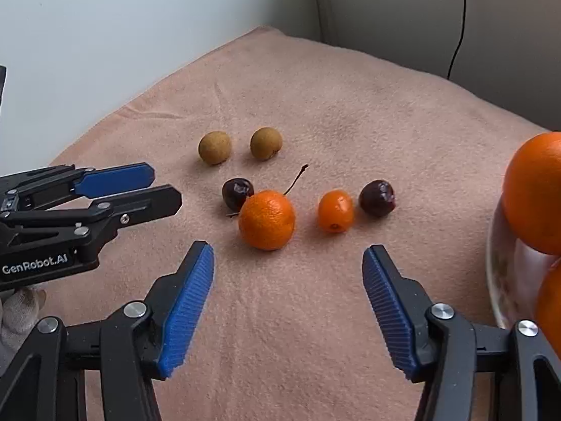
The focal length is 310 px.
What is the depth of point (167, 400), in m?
0.134
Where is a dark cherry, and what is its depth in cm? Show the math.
Pixel: (376, 198)
Edge pixels: (373, 181), (379, 217)
Size in the image = √((379 − 373)² + (217 − 181)²) = 36 px
Physical size ≈ 2.4 cm
Depth = focal length × physical size / size in the image = 310 × 2.4 / 36 = 20.7 cm
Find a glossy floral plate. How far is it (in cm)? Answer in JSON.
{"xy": [514, 269], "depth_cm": 13.6}
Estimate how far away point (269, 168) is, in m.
0.252
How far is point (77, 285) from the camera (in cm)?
19.6
